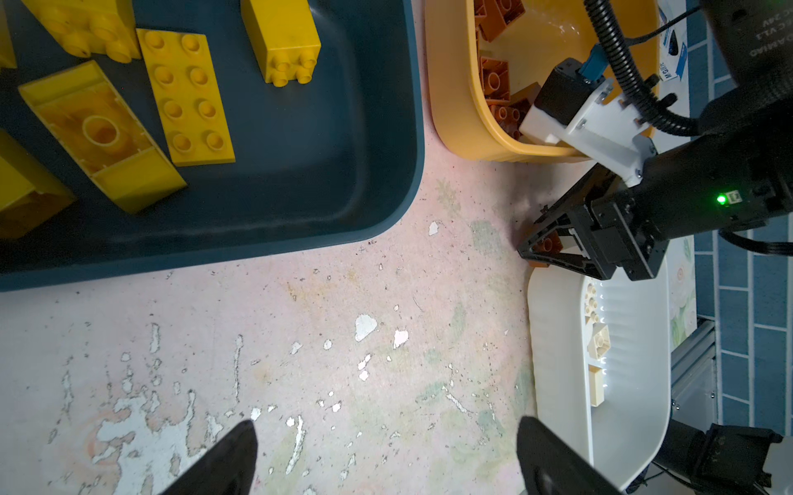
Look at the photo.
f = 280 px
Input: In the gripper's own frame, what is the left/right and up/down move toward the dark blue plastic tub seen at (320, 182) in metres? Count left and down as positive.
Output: (0.045, -0.048)
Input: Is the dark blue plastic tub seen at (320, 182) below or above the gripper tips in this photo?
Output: above
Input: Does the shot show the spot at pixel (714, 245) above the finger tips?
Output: yes
